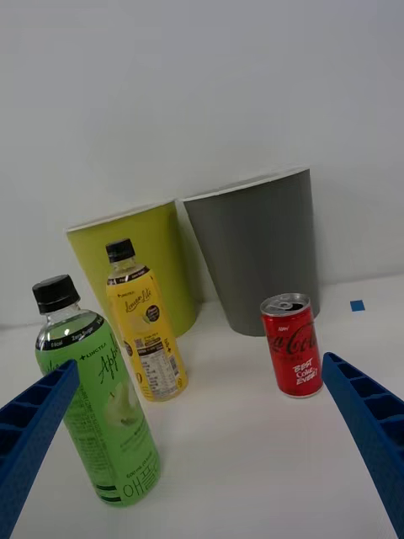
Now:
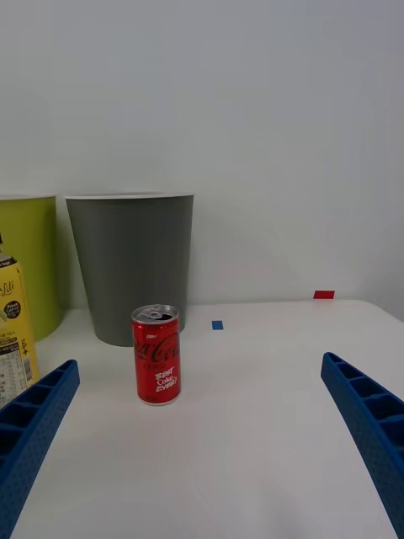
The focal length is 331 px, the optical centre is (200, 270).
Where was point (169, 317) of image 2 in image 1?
[300, 306]
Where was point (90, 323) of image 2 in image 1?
[223, 315]
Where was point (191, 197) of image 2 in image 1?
[306, 172]
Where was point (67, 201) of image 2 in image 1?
[185, 203]
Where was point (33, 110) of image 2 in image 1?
[143, 126]
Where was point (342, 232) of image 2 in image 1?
out of view
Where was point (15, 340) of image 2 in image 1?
[159, 340]
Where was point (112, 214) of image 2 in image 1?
[227, 208]
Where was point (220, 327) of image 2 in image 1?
[361, 307]
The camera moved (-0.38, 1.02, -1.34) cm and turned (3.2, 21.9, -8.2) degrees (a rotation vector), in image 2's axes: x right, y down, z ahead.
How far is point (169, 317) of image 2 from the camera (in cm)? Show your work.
In image 1: (300, 306)
Lens distortion: small
Without the rotation = (300, 306) rotated by (-3.2, -21.9, 8.2) degrees = (164, 328)
Disparity in y = 328 - 317 = 11 px
Pixels from centre = 328 - 270 = 58 px
Depth = (focal length * move down - pixels from centre * move ahead) / disparity = (331 * 1.02 - 58 * (-1.34)) / 11 = (337.62 - (-77.72)) / 11 = 415.34 / 11 = 37.8 cm
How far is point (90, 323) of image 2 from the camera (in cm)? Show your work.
In image 1: (223, 315)
Lens distortion: small
Without the rotation = (223, 315) rotated by (-3.2, -21.9, 8.2) degrees = (84, 331)
Disparity in y = 331 - 323 = 8 px, too small to triangulate
Depth by eye ~ 60.1 cm
